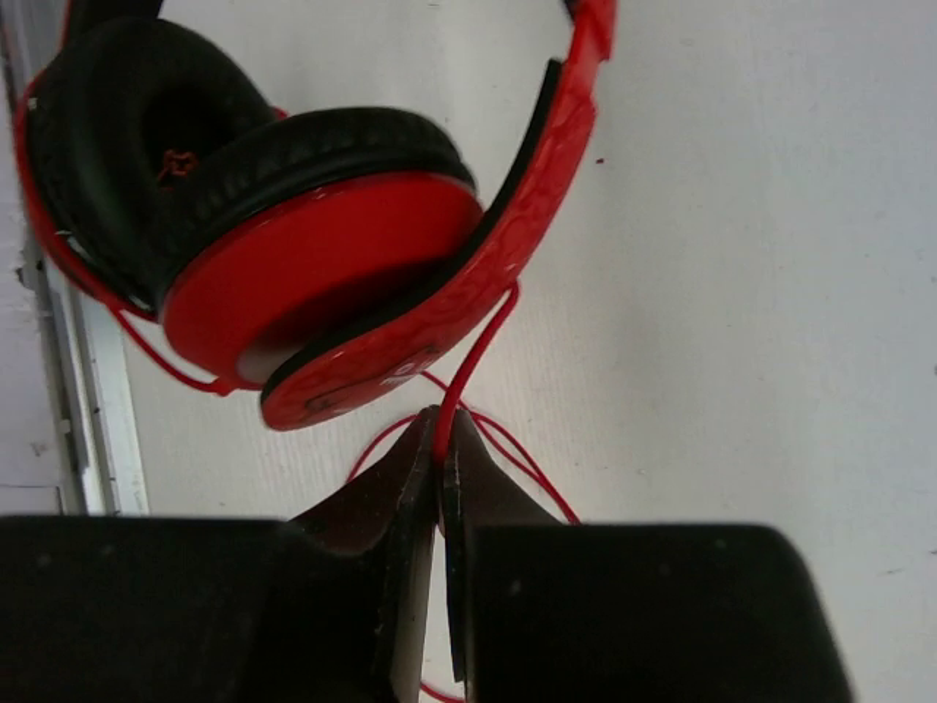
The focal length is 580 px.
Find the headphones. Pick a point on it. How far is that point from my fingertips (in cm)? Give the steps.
Where the fingertips would meet: at (444, 424), depth ≈ 14.9 cm
Headphones: at (311, 255), depth ≈ 11.7 cm
Ahead = object depth - fingertip depth = 11.7 - 14.9 = -3.2 cm
Right of the fingertips ≈ -2.6 cm
Down from the fingertips ≈ -3.8 cm
Distance = √(ahead² + right² + down²) = √((-3.2)² + (-2.6)² + (-3.8)²) = 5.6 cm
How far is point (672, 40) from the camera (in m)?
0.337
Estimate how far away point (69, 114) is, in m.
0.140
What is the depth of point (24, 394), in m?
0.318
